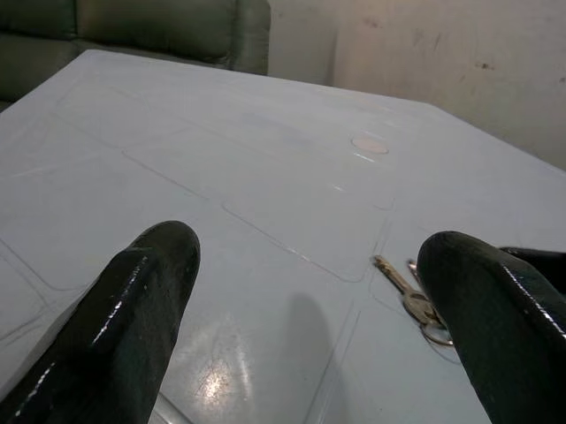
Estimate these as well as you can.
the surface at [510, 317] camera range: 6.7 centimetres.
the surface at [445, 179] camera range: 40.2 centimetres.
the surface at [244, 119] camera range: 44.5 centimetres.
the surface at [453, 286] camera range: 8.7 centimetres.
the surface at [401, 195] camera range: 33.3 centimetres.
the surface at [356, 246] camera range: 23.8 centimetres.
